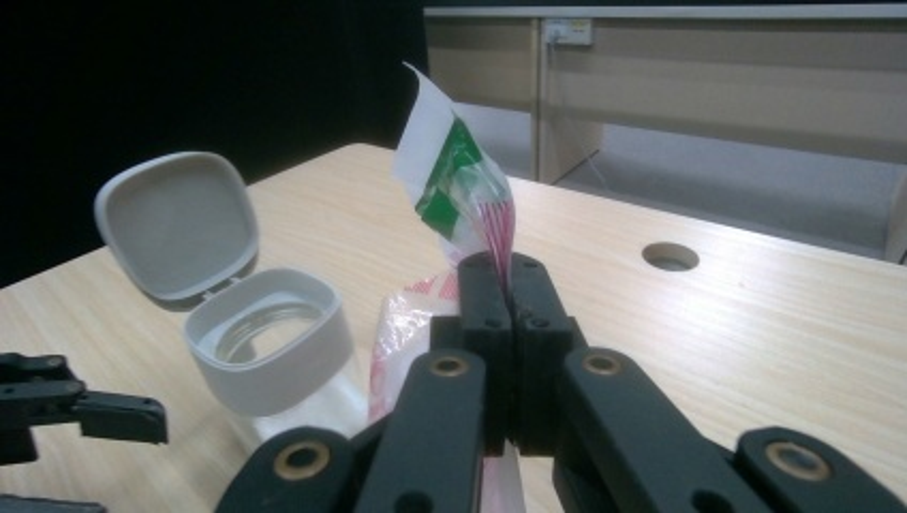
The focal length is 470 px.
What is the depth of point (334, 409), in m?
0.271
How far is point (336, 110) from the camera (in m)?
1.297
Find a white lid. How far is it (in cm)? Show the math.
Location: (174, 216)
Opposite edges: (118, 262), (243, 183)
Apparent size = √((243 − 118)² + (262 − 183)²) = 148 px
True size ≈ 7.6 cm
Distance = focal length × true size / apparent size = 470 × 7.6 / 148 = 24.1 cm
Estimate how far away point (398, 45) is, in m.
1.435
